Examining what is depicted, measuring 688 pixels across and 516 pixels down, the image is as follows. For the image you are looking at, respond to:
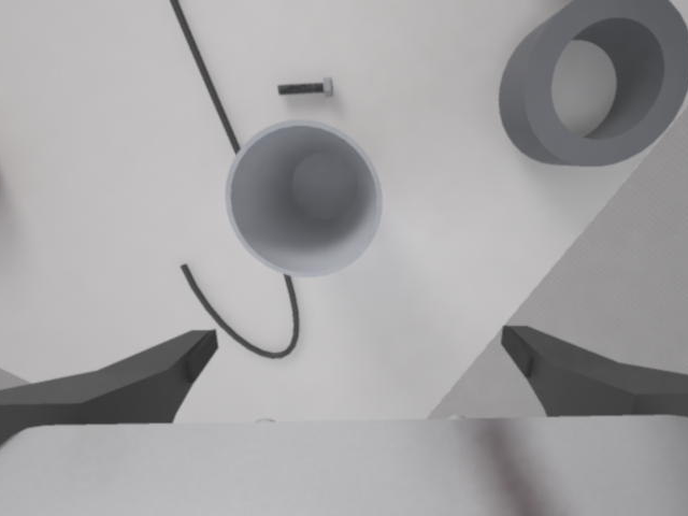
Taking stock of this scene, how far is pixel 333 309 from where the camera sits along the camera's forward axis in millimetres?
344

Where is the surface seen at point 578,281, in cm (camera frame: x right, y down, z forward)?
(66.1, 6.5, 96.9)

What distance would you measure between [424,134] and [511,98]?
69 millimetres

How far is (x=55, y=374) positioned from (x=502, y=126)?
0.484 metres

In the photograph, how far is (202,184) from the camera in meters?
0.318

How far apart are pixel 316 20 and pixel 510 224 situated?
0.754ft

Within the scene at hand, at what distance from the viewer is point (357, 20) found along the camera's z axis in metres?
0.277

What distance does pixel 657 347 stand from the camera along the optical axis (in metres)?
1.011

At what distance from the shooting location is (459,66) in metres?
0.281

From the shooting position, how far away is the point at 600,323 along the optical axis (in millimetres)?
999

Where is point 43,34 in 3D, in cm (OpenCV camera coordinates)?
(-23.0, -17.2, 29.3)

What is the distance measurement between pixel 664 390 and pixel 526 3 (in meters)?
0.306

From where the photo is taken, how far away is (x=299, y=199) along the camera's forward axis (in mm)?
313

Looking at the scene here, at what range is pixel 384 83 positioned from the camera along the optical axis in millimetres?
288
